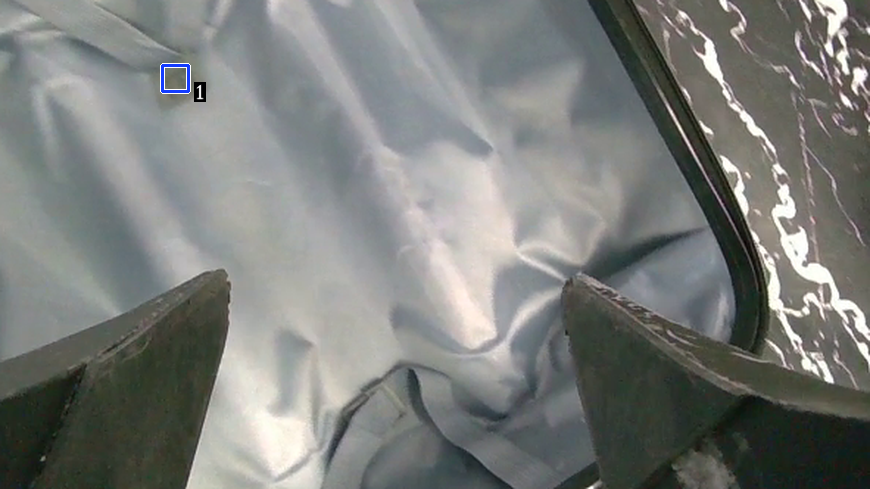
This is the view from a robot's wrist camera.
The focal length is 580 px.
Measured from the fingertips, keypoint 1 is 10 inches away.
